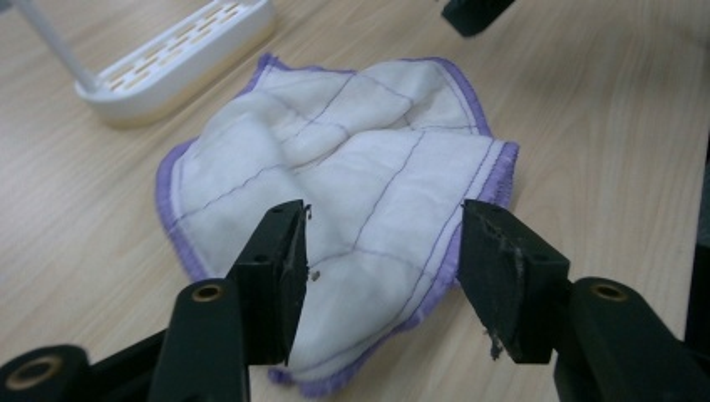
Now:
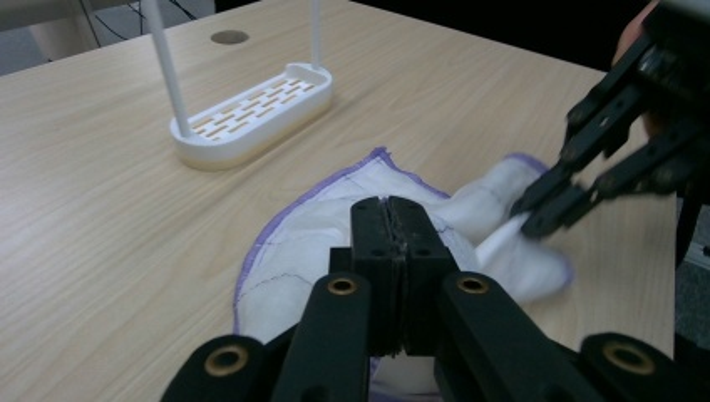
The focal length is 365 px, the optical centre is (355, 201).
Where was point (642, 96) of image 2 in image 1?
moved
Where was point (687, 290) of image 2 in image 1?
out of view
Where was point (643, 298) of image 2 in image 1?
[656, 220]
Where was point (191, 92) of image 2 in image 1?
[119, 39]
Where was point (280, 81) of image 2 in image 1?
[214, 9]
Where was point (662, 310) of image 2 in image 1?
[680, 233]
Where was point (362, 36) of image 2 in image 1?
out of view
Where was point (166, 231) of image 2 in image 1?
[81, 205]
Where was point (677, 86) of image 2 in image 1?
out of view
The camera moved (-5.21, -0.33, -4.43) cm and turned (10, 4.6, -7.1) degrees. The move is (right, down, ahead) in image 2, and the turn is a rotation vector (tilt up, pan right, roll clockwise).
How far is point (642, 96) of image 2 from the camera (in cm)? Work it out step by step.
In image 1: it moved, so can't triangulate
Depth ≈ 18.8 cm
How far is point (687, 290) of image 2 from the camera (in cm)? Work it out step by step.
In image 1: out of view, so can't triangulate
Depth ≈ 99.0 cm
